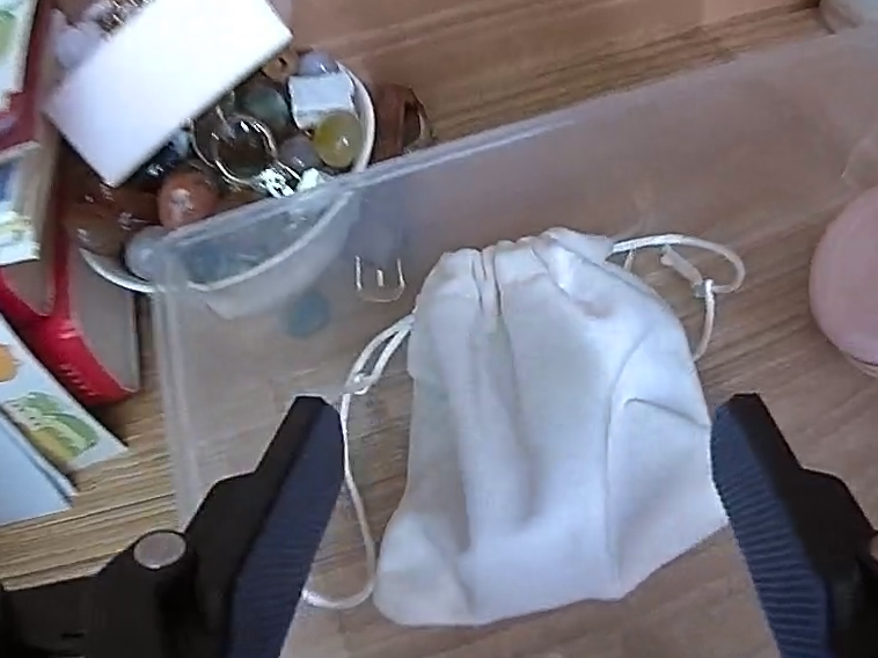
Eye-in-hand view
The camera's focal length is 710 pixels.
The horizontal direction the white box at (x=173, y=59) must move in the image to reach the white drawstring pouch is right.
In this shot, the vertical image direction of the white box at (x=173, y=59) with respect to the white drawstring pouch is up.
